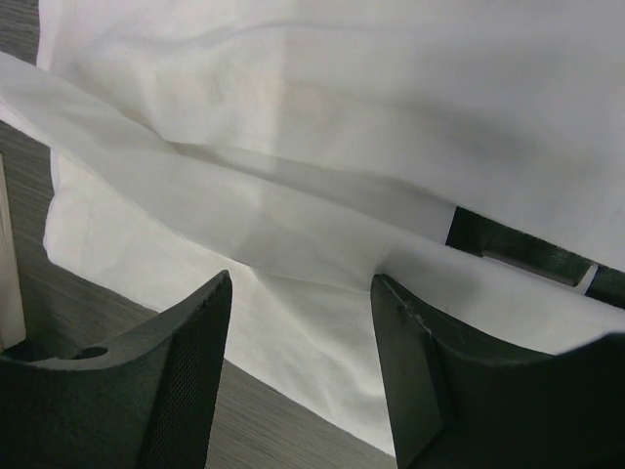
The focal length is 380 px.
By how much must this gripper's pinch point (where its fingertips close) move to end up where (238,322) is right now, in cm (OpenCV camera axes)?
(-3.3, 2.4, 3.7)

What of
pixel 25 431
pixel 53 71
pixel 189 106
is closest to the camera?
pixel 25 431

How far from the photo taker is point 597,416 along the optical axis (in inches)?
1.61

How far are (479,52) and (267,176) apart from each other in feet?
0.285

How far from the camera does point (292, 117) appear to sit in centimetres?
14.5

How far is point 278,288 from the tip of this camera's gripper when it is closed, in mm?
23

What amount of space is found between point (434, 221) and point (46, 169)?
211 mm

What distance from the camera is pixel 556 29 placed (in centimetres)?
10.5

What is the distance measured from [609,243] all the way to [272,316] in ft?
0.427

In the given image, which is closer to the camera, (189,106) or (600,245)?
(600,245)

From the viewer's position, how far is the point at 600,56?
10.3cm

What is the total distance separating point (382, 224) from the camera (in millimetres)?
143

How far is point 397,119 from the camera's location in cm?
13.0

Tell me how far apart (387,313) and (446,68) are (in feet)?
0.259

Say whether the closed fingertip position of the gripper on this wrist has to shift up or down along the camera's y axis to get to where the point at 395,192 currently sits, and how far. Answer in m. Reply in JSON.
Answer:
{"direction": "up", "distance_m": 0.034}

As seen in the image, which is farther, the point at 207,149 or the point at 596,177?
the point at 207,149

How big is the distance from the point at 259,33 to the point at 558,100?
10.2cm

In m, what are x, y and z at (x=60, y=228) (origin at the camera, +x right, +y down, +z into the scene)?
(-0.134, -0.005, 0.201)

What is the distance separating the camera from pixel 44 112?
0.433 ft

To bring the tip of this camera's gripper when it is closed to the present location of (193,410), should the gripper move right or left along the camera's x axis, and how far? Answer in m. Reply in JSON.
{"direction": "left", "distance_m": 0.028}

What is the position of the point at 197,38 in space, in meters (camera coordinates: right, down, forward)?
(-0.046, -0.078, 0.150)

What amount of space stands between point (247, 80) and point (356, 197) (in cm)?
6.2

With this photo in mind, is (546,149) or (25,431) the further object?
(546,149)

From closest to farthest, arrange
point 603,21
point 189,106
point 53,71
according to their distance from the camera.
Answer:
point 603,21
point 189,106
point 53,71

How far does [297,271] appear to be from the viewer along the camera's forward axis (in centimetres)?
15.7

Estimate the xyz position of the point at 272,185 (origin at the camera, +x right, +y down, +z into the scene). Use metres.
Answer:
(-0.016, -0.021, 0.154)

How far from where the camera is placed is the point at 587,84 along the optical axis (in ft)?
0.349
